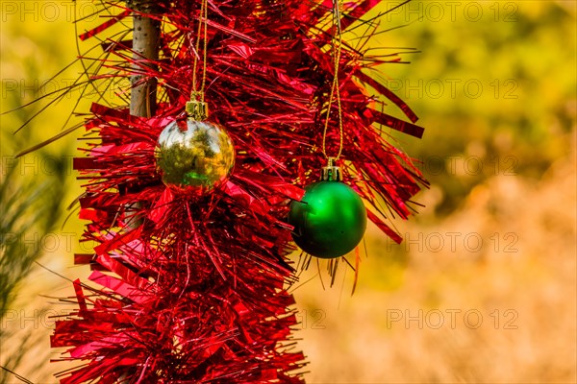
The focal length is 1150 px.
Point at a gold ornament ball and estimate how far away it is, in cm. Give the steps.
Pixel: (194, 156)
Opposite edges: (156, 148), (234, 163)
Apparent size = √((234 - 156)² + (163 - 148)²) = 79 px
Physical size ≈ 3.9 cm
Distance = focal length × physical size / apparent size = 1150 × 3.9 / 79 = 56.8 cm
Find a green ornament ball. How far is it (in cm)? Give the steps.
Pixel: (328, 220)
Opposite edges: (307, 252), (349, 187)
Apparent size = √((349 - 307)² + (252 - 187)²) = 77 px
Physical size ≈ 4.1 cm
Distance = focal length × physical size / apparent size = 1150 × 4.1 / 77 = 61.2 cm
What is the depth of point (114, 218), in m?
0.637
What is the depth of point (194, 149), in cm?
55.8
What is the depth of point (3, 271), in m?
0.649
